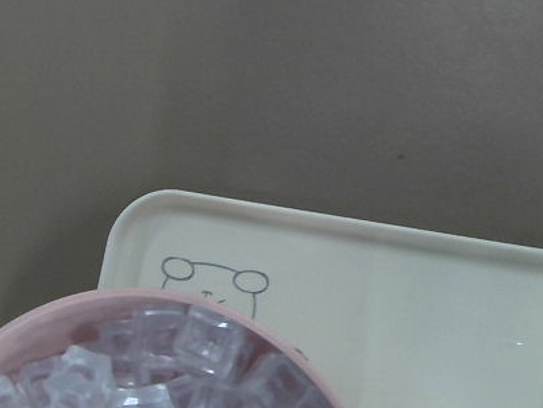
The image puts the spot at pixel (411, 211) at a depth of 13.2 in.
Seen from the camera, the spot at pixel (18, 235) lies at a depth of 14.6 in.
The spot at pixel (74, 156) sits 14.6 in from the camera.
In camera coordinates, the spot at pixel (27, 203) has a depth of 14.7 in.
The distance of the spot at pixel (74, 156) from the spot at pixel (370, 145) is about 6.8 in.
